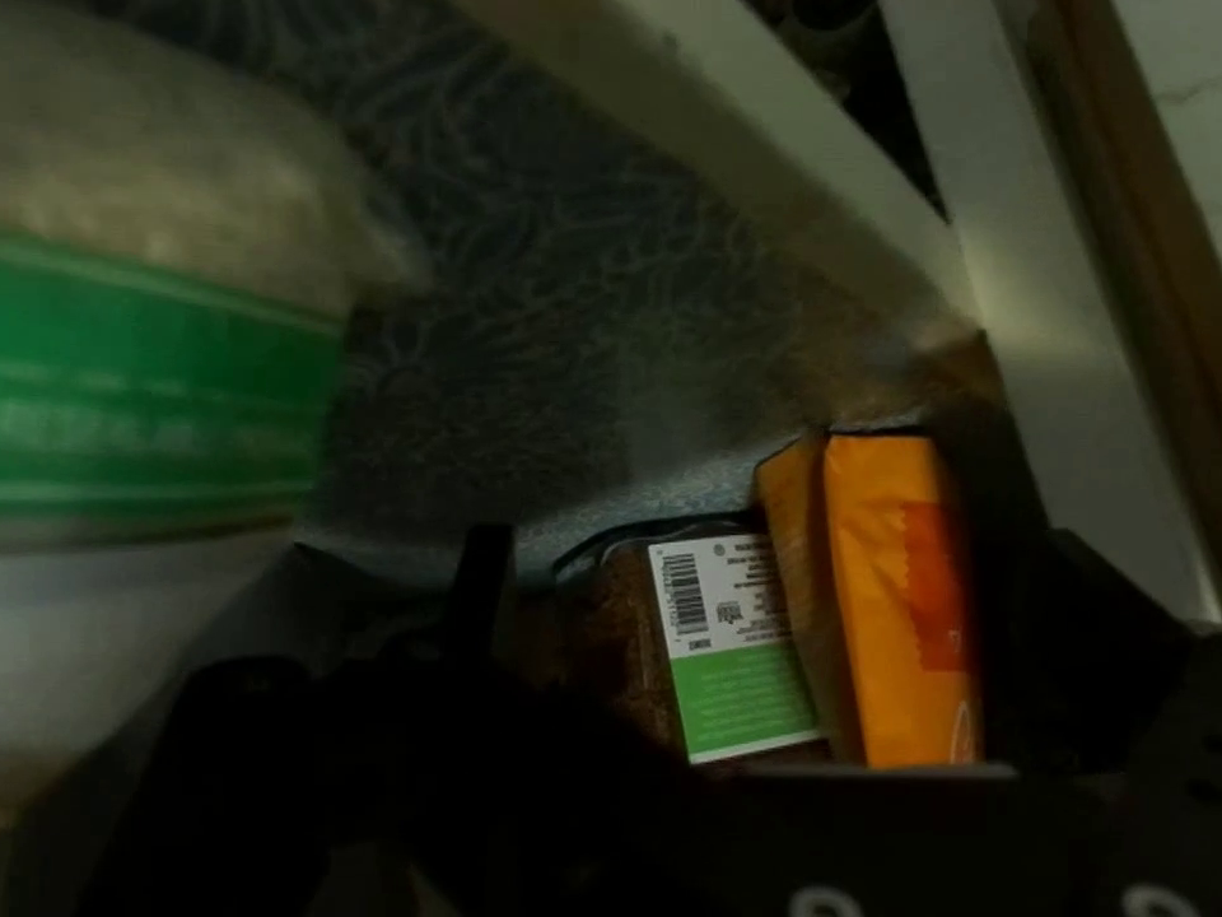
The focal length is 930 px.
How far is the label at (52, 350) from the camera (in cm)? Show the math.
Actual size: about 2.2 cm
Edge pixels: (52, 246), (52, 513)
Size in the image = 513 - 246 = 267 px
Distance = focal length * actual size / size in the image = 930 * 2.2 / 267 = 7.7 cm
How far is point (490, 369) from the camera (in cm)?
16.4
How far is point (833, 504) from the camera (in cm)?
23.7
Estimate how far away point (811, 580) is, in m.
0.247
